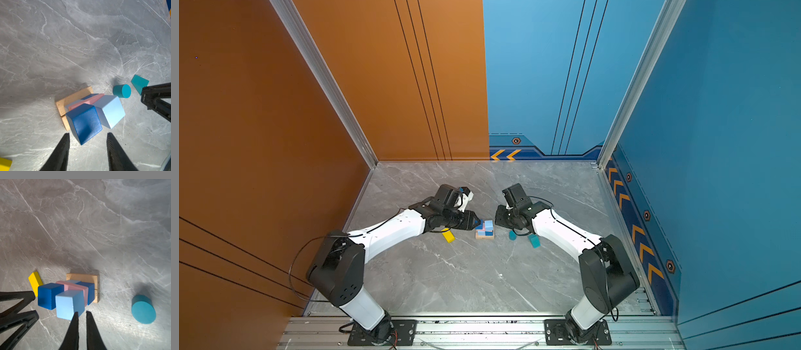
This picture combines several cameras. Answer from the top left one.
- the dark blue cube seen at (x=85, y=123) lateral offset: left: 0.003m
